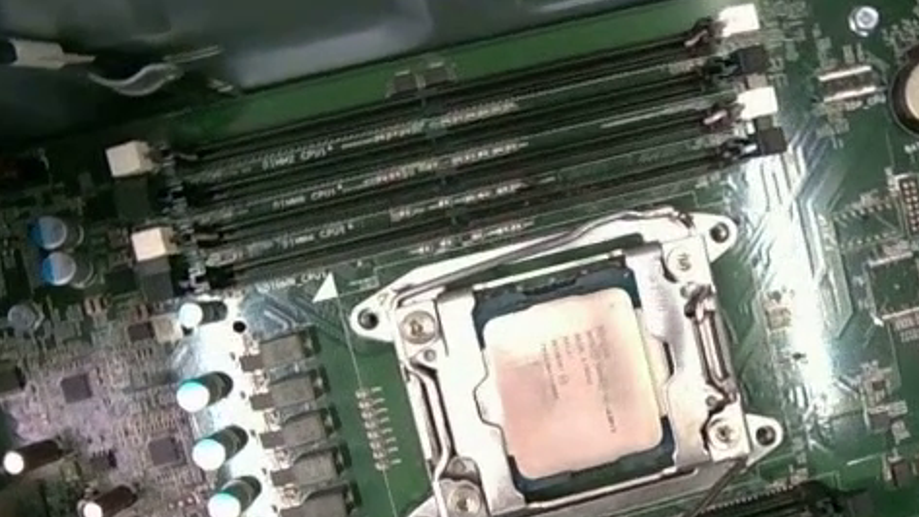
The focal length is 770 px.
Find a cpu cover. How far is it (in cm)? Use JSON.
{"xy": [696, 344], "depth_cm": 20.0}
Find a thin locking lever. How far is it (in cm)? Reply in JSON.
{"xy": [700, 514], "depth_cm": 20.7}
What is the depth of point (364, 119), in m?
0.193
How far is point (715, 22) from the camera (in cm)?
18.8
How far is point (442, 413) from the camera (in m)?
0.196
